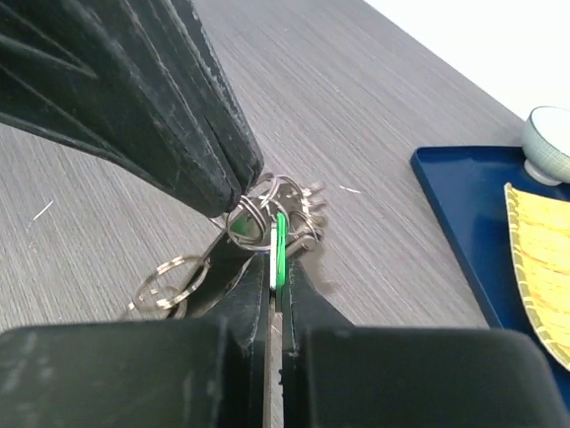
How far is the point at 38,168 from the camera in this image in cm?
36.6

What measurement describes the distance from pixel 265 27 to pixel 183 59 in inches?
22.69

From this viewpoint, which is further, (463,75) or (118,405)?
(463,75)

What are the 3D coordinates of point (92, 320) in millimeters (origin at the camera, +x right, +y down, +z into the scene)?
(-146, 80, 289)

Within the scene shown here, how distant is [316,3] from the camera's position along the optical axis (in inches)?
26.44

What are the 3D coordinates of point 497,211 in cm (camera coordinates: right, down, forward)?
(23.7, -0.3, 42.8)

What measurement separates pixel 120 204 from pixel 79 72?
0.304m

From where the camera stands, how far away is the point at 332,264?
1.158 feet

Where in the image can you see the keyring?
(251, 211)

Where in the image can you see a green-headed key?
(279,250)

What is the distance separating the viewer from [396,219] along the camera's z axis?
39.9 cm

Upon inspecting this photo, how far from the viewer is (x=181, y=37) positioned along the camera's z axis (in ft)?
0.240

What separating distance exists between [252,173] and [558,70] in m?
0.607

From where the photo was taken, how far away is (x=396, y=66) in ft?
1.923

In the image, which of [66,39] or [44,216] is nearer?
[66,39]

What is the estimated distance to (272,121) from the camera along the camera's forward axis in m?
0.461

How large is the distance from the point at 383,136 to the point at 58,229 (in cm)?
36.5

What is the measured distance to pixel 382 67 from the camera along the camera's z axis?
0.577 meters

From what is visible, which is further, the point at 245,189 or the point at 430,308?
the point at 430,308
